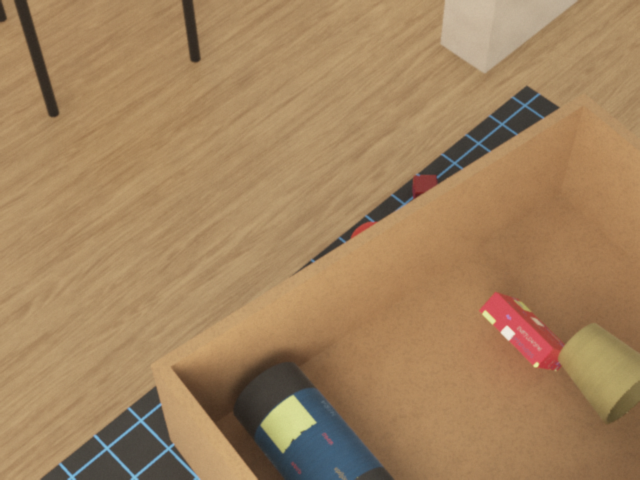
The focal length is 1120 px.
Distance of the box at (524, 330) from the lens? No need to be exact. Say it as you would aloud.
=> one hundred twenty-five centimetres
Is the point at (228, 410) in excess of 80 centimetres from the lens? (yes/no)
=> yes
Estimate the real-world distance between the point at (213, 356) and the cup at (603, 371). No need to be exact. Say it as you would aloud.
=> forty-two centimetres
